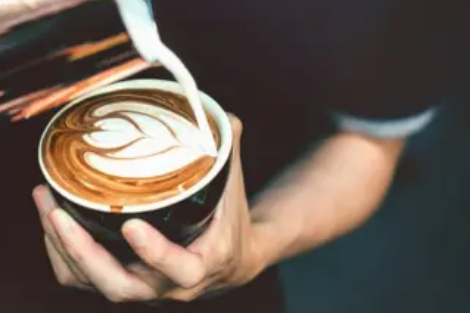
[request] Nearer to camera: the coffee foam, or pixel (12, 170)?
[reply] Pretty sure it's the coffee foam.
[request] Nearer to camera: pixel (75, 145), or pixel (127, 27)?
[reply] Pretty sure it's pixel (127, 27).
[request] Nearer to camera: the black coffee cup, or pixel (416, 74)?
[reply] Pretty sure it's the black coffee cup.
[request] Straight-line distance, the black coffee cup at pixel (159, 213) to the coffee foam at pixel (127, 148)?
[reply] That's roughly 59 millimeters.
[request] How far off is pixel (12, 170) from pixel (416, 74)?
[reply] About 262 millimeters apart.
[request] How far are pixel (127, 27) and pixel (75, 145) from each other?
[reply] ~104 millimeters
